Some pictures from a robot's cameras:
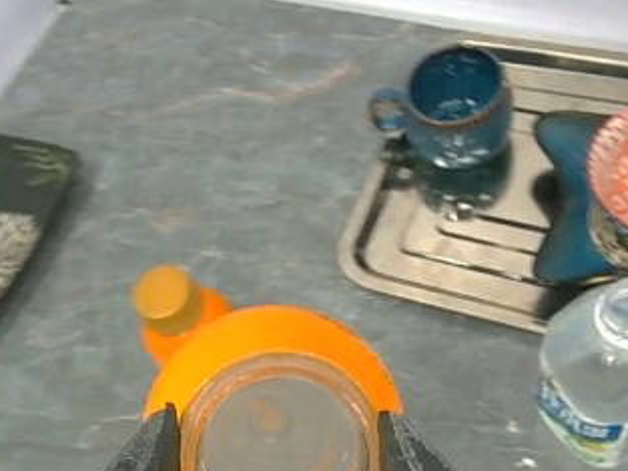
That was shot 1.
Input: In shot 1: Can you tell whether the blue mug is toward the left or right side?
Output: Right.
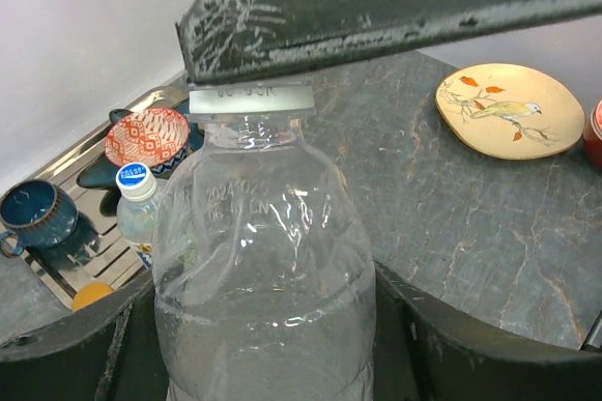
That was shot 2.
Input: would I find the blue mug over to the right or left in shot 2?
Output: Left.
